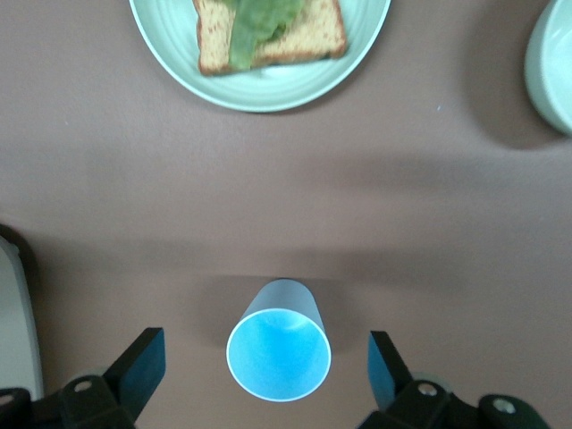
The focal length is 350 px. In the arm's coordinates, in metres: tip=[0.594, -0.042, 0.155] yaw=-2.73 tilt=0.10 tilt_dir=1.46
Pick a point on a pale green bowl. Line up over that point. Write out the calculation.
Pale green bowl: at (555, 40)
Going straight down, the gripper lands at: (286, 255)
Offset right in the picture ≈ 0.208 m
Offset up in the picture ≈ 0.172 m
Picture right, in the arm's axes = (cos(yaw), sin(yaw)) = (cos(-2.73), sin(-2.73)) = (-0.916, -0.400)
Picture up, in the arm's axes = (-sin(yaw), cos(yaw)) = (0.400, -0.916)
Move = offset right · picture right + offset up · picture up = 0.208 · (-0.916, -0.400) + 0.172 · (0.400, -0.916) = (-0.122, -0.241) m
Goal = tip + move = (0.594, -0.042) + (-0.122, -0.241) = (0.472, -0.283) m
Length of the move = √((-0.122)² + (-0.241)²) = 0.270 m
Lined up already (within 0.02 m)? 0.270 ≥ 0.02, so no
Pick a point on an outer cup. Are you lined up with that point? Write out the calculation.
Outer cup: at (279, 352)
Going straight down, the gripper lands at: (286, 255)
Offset right in the picture ≈ -0.007 m
Offset up in the picture ≈ -0.083 m
Picture right, in the arm's axes = (cos(yaw), sin(yaw)) = (cos(-2.73), sin(-2.73)) = (-0.916, -0.400)
Picture up, in the arm's axes = (-sin(yaw), cos(yaw)) = (0.400, -0.916)
Move = offset right · picture right + offset up · picture up = -0.007 · (-0.916, -0.400) + (-0.083) · (0.400, -0.916) = (-0.027, 0.079) m
Goal = tip + move = (0.594, -0.042) + (-0.027, 0.079) = (0.567, 0.037) m
Length of the move = √((-0.027)² + 0.079²) = 0.083 m
Lined up (within 0.02 m)? 0.083 ≥ 0.02, so no
